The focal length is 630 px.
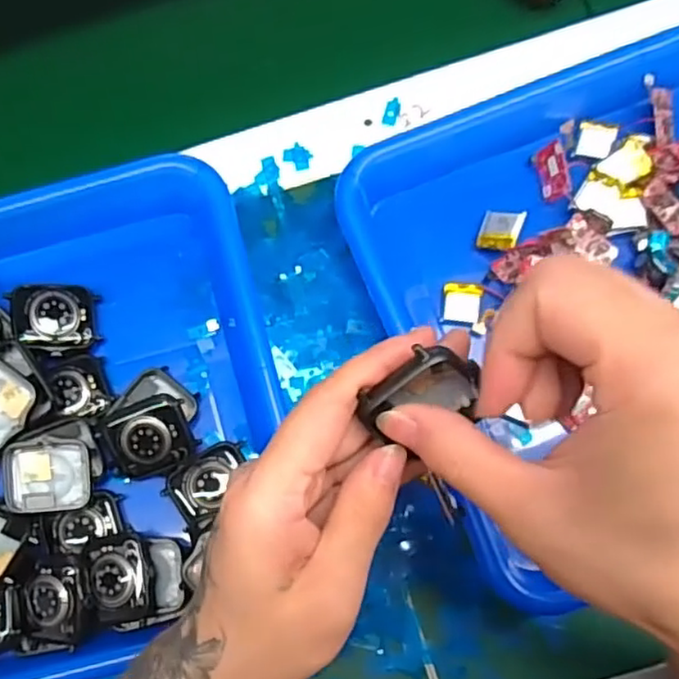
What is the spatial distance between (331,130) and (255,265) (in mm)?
89

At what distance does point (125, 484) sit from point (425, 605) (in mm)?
169

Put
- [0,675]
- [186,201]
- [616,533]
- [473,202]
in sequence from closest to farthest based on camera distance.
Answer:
1. [616,533]
2. [0,675]
3. [186,201]
4. [473,202]

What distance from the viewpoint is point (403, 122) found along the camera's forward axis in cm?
39.9

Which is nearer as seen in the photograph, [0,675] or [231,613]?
[231,613]

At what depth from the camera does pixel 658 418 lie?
173 mm

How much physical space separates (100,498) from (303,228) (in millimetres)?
185

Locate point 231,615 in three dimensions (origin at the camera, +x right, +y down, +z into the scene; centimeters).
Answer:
(-3.7, 9.4, 19.7)

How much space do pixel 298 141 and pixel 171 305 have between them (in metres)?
0.12

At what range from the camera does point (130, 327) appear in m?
0.35

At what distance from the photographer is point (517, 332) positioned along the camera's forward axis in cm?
19.5

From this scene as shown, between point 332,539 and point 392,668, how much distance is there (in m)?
0.14

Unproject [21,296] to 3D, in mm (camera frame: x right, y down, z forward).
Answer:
(-167, -21, 322)

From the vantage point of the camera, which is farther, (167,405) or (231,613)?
(167,405)

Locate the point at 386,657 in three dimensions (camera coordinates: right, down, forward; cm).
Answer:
(2.4, 16.2, 30.1)

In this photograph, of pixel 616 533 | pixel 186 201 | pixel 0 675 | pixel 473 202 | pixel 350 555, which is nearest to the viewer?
pixel 616 533

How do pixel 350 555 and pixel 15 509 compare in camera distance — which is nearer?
pixel 350 555

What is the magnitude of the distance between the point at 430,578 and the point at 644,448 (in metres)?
0.17

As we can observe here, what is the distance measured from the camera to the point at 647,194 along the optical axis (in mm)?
378

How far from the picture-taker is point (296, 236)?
1.218 feet

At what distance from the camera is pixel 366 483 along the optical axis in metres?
0.22

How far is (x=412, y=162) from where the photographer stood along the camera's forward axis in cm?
39.4

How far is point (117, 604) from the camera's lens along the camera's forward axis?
270mm
